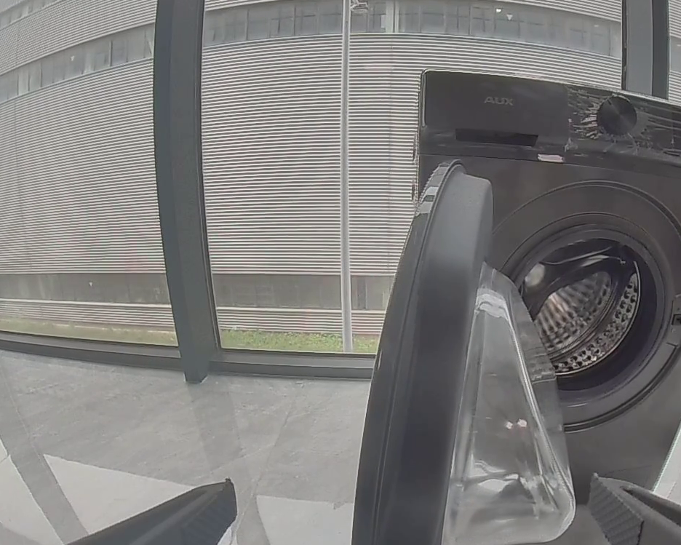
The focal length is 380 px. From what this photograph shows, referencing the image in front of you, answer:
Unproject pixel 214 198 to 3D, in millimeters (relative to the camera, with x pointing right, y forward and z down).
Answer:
(-430, 1276, -253)

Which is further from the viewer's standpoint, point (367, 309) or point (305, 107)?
point (367, 309)

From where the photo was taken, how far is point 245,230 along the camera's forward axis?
50.67 inches

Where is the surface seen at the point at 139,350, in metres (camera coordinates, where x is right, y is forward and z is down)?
(-0.820, 1.447, 0.302)

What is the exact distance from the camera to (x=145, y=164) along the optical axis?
1.29 meters

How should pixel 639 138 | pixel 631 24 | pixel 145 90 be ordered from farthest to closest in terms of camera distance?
1. pixel 145 90
2. pixel 631 24
3. pixel 639 138

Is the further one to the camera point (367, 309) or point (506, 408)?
point (367, 309)

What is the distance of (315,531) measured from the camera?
26.71 inches

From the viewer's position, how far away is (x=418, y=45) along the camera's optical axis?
3.429ft

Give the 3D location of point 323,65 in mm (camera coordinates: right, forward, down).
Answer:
(-68, 1111, -646)

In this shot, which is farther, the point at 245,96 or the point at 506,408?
the point at 245,96

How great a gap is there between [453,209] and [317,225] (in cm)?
105.0

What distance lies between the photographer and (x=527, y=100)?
0.46 m

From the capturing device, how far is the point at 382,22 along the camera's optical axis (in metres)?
1.05

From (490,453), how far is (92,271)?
166.5cm

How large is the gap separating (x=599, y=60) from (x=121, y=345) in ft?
6.79

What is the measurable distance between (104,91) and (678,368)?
1.89 metres

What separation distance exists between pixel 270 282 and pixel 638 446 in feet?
3.84

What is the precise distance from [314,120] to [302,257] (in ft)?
1.46

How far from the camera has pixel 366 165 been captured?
116.8 cm

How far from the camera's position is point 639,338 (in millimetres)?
546

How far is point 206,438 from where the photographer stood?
99.3 centimetres

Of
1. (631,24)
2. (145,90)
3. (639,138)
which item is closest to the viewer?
(639,138)
